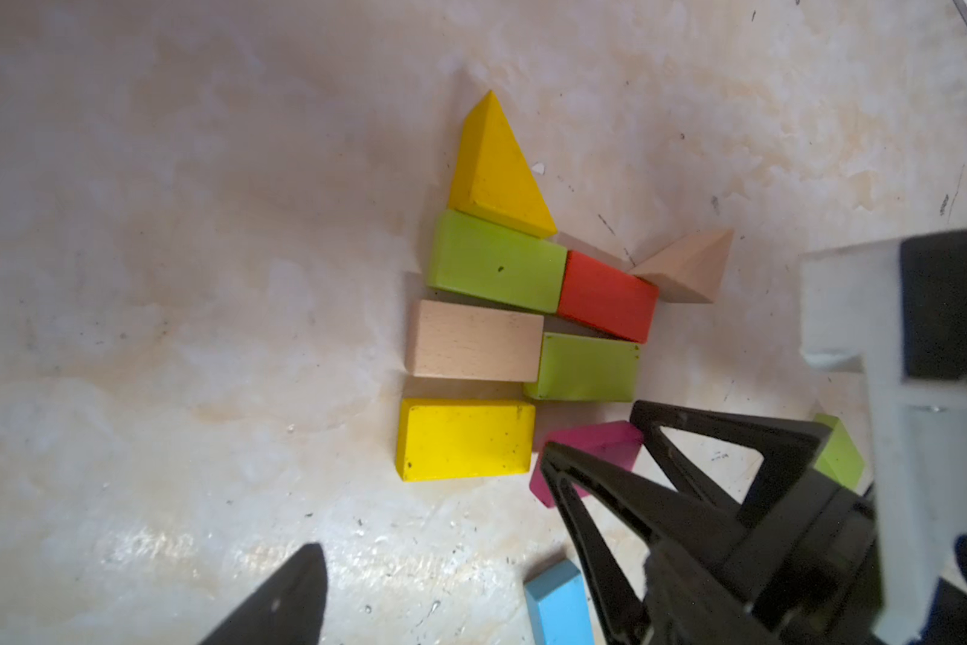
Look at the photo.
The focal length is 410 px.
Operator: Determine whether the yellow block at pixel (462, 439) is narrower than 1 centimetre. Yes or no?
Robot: No
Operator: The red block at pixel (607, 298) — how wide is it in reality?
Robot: 3.0 centimetres
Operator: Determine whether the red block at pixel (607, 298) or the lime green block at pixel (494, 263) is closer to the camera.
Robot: The lime green block
